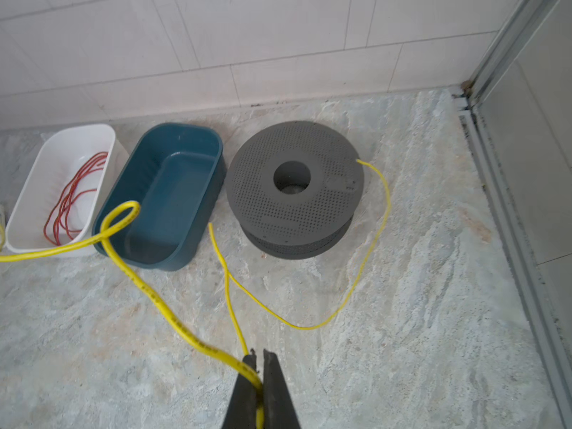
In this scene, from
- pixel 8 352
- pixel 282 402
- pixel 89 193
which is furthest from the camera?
pixel 89 193

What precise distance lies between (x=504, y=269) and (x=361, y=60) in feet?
1.28

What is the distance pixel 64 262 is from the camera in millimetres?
400

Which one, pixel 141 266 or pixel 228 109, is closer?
pixel 141 266

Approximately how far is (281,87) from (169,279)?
16.39 inches

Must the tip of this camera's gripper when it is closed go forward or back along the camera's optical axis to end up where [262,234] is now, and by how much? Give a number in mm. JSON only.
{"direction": "forward", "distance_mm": 237}

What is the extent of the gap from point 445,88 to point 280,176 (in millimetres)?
364

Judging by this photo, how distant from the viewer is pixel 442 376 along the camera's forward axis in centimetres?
30.6

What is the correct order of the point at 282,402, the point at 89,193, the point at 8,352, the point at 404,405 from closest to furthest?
the point at 282,402 → the point at 404,405 → the point at 8,352 → the point at 89,193

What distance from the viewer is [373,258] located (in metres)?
0.37

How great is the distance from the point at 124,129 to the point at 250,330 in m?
0.50

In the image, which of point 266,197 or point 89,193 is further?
point 89,193

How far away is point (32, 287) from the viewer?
382 millimetres

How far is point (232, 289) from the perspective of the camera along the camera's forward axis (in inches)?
14.30

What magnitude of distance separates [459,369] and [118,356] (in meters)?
0.47

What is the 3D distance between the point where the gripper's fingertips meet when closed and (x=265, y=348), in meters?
0.27

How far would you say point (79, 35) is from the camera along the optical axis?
420 millimetres

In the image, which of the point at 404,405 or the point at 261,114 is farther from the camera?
the point at 261,114

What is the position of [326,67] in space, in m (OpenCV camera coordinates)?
(0.072, -0.261, 0.489)

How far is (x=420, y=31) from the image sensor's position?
1.456 ft

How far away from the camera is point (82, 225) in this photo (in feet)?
1.40

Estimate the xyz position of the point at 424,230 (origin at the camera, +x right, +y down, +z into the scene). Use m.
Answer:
(0.205, 0.024, 0.386)

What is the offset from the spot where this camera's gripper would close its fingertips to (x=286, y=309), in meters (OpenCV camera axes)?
(0.010, 0.075, 0.257)

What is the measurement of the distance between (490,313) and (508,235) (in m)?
0.12

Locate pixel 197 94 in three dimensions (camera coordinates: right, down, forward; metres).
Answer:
(-0.198, -0.244, 0.527)

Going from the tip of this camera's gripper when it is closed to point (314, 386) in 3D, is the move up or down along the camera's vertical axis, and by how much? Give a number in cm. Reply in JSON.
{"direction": "down", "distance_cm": 15.2}

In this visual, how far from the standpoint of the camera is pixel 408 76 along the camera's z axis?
1.673 feet
